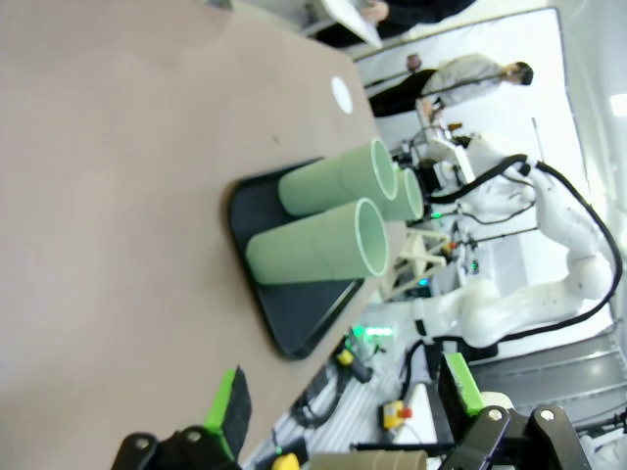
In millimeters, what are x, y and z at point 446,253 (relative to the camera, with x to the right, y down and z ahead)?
(898, 81, 2315)

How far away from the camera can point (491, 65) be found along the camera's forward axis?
1.96 m

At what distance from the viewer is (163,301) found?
0.33 metres

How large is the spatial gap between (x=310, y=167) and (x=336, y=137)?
28.7 centimetres

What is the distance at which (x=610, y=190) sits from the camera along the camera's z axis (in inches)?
121.19

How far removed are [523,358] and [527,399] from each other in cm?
58.0

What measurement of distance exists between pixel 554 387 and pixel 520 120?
9.386 feet

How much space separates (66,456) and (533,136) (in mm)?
3794

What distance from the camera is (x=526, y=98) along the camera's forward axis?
2695 mm

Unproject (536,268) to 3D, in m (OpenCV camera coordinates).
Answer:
(1.838, 0.228, 2.555)

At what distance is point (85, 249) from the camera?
0.27 meters

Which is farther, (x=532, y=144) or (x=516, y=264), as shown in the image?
(x=532, y=144)

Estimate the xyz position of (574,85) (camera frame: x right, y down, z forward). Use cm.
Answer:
(273.5, -163.1, 276.7)

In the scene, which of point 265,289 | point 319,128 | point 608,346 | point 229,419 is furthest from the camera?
point 608,346

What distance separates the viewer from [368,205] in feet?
1.32

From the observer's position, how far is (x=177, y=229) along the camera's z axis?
36.0 cm

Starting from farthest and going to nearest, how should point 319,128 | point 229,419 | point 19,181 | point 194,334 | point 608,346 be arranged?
point 608,346 > point 319,128 > point 194,334 > point 19,181 > point 229,419

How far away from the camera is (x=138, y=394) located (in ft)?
0.92

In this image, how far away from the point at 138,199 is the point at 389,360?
0.91 meters

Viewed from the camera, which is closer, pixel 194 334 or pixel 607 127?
pixel 194 334

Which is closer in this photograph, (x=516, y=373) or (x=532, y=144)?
(x=532, y=144)

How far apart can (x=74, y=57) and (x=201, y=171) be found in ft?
0.66

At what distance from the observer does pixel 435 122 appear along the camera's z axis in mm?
2243
